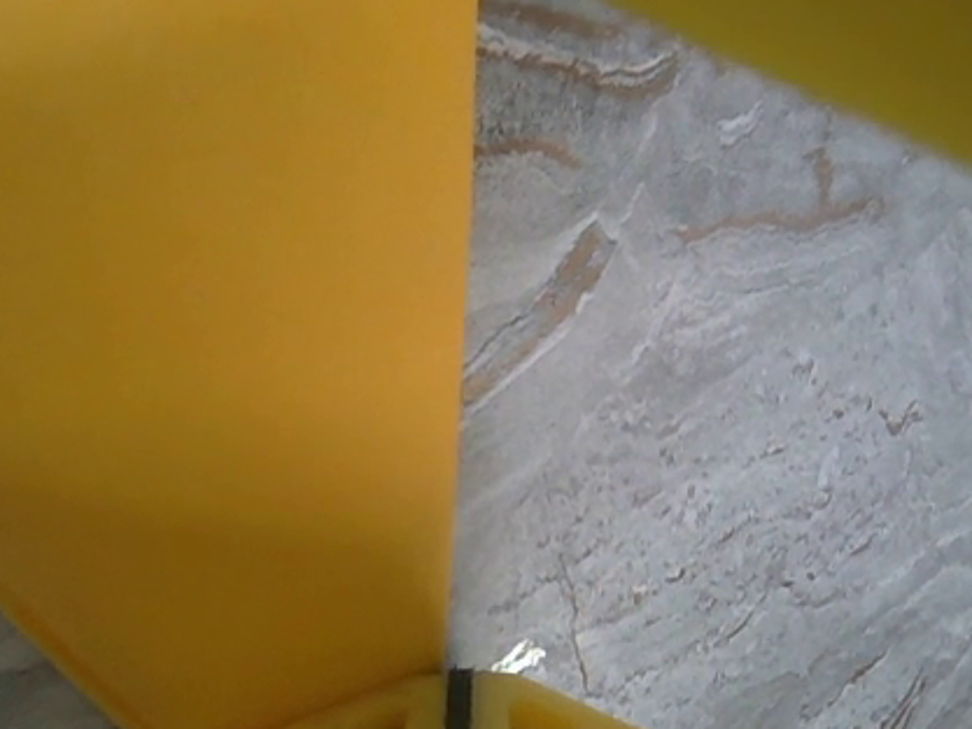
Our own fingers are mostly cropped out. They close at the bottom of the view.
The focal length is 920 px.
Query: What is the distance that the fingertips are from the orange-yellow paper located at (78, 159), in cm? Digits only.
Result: 6.5
